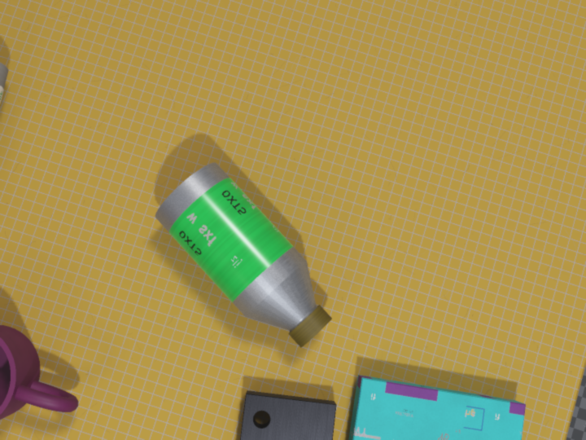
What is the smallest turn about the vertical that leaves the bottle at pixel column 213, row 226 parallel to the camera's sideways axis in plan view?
About 47 degrees.

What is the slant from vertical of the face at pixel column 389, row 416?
About 90 degrees.

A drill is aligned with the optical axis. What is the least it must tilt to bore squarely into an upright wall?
About 83 degrees.

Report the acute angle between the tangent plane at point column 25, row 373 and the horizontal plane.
About 88 degrees.

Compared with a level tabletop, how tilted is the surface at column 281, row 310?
About 37 degrees.

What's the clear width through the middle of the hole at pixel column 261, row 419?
About 12 millimeters.

